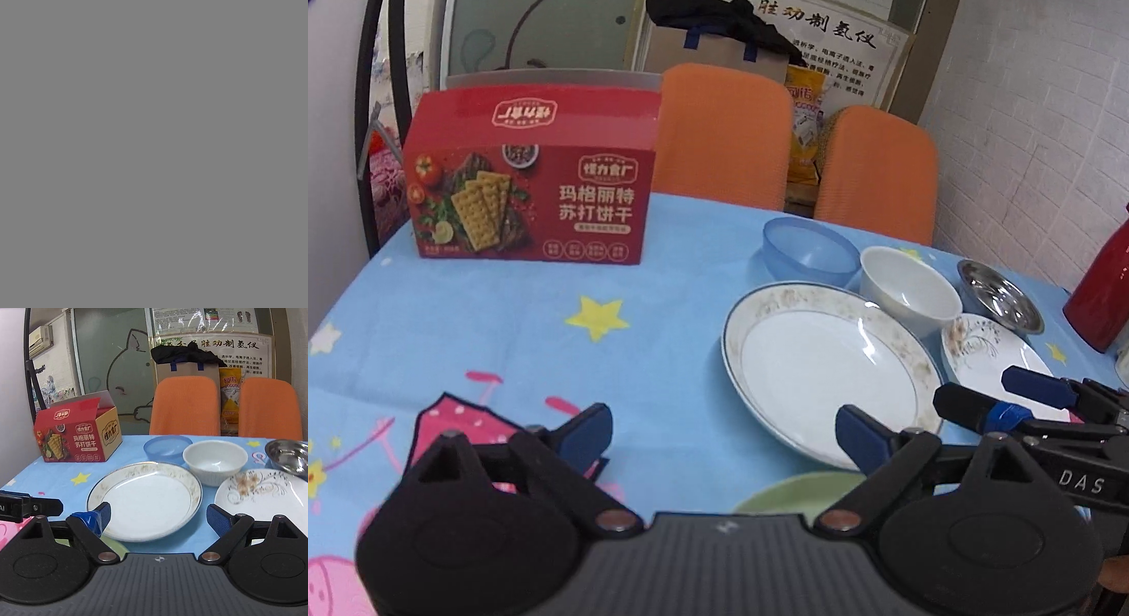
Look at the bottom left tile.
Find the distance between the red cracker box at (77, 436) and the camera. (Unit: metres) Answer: The camera is 0.407 metres from the red cracker box at (77, 436).
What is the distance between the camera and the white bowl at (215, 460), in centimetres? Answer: Looks like 34.5 centimetres.
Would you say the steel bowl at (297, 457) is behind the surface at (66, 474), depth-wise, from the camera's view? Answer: no
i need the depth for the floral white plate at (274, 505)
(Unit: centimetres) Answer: I'd say 22.6 centimetres.
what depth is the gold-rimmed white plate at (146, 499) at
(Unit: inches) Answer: Roughly 11.3 inches from the viewpoint.
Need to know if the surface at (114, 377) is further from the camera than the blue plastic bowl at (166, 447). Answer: yes
